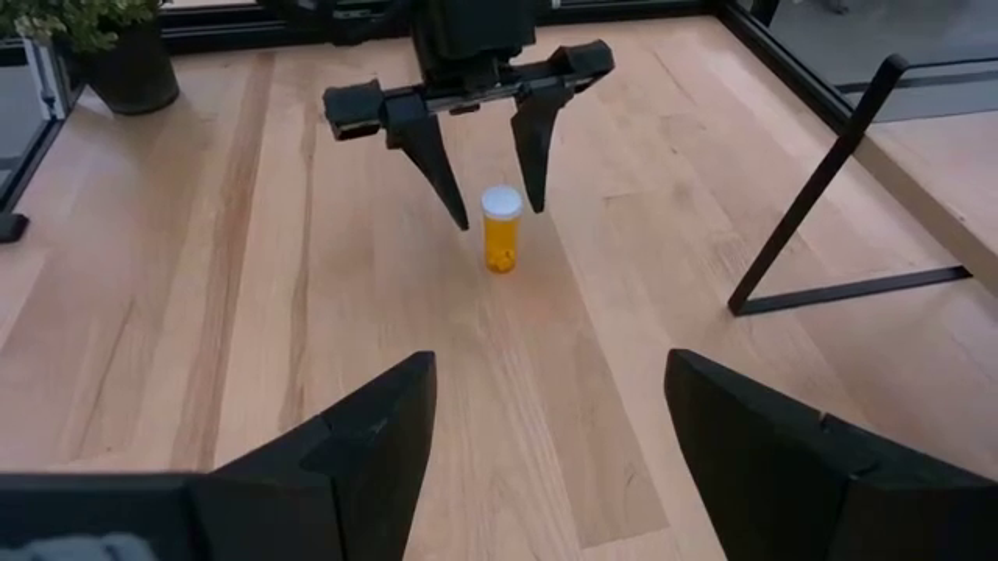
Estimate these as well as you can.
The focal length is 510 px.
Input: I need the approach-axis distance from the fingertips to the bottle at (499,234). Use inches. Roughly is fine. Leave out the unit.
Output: 9
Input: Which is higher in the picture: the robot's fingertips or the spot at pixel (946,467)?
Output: the robot's fingertips
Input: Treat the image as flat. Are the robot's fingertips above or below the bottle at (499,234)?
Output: below
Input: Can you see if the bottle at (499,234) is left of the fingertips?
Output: yep
